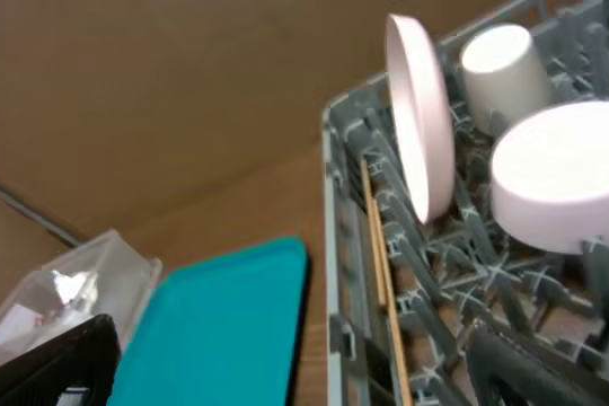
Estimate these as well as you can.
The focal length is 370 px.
remaining stroke from the gripper tips to the small white cup at pixel x=509, y=88 - 0.268 m
the small white cup at pixel x=509, y=88 side-to-side offset from the gripper axis - Right: 0.194 m
EE-frame vertical error the small white cup at pixel x=509, y=88 - Up: 0.028 m
